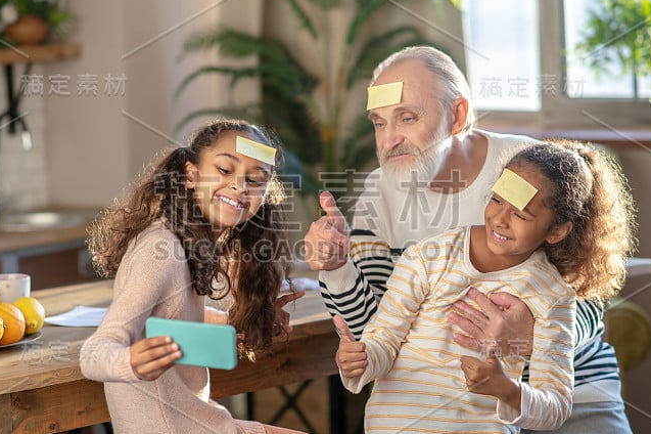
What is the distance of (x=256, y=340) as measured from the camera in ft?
7.59

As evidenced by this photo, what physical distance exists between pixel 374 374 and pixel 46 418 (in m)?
0.62

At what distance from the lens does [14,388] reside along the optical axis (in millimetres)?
2030

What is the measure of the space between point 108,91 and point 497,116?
146 centimetres

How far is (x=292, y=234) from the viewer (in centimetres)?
440

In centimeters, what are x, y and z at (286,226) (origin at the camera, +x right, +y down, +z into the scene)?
(-8, 2, 239)

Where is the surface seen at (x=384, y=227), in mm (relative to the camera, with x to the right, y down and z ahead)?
(134, 24, 2614)

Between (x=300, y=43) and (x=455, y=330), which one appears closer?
(x=455, y=330)

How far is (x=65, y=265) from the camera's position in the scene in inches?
154

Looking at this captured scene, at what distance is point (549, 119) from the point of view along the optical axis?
4198mm

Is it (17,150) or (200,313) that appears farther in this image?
(17,150)

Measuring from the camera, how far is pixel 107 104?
4.34 metres

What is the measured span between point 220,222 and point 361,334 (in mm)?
423

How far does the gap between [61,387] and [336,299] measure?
1.88 ft

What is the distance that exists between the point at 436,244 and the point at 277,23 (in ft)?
7.84

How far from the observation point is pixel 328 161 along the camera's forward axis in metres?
4.31

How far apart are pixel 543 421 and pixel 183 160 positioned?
82 centimetres

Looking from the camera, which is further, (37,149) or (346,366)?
(37,149)

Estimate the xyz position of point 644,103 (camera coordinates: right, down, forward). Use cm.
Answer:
(109, -39, 398)

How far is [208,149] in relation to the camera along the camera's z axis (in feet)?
7.05

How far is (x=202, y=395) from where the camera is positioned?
7.06 ft
